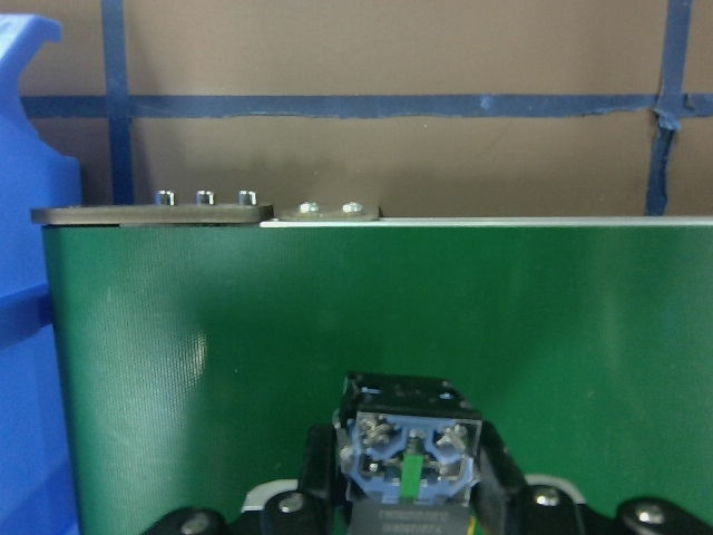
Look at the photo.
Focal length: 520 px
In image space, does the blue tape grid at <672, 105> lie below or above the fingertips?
above

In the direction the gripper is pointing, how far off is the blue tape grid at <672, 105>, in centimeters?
8.4 centimeters

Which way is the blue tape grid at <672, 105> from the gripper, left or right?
right

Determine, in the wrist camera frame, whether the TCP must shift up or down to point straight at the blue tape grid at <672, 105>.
up

